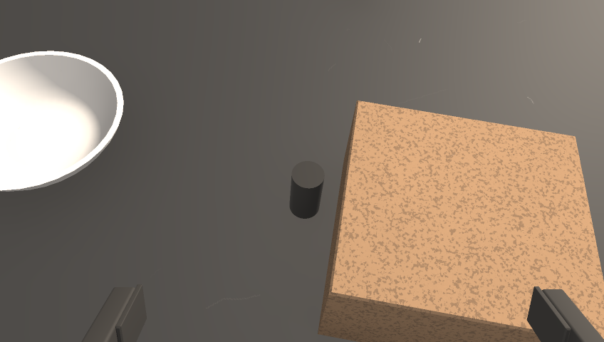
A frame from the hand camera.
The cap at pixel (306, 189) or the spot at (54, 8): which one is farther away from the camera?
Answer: spot at (54, 8)
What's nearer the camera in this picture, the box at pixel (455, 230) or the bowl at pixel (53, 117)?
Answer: box
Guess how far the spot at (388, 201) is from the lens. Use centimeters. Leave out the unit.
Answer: 19.0
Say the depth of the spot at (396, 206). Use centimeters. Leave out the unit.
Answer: 18.9
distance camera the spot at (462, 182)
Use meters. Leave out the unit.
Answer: 0.197
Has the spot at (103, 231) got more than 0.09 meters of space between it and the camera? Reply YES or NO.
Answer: YES.
